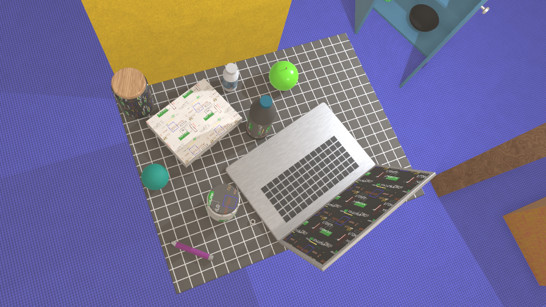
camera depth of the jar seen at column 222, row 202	37.1 inches
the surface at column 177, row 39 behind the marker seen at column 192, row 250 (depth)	22.5 inches
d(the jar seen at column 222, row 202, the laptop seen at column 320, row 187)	11.4 inches
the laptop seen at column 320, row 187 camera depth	42.9 inches
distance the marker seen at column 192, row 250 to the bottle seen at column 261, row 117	14.4 inches
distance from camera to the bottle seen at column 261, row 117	38.9 inches
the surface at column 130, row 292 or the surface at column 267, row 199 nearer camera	the surface at column 267, row 199
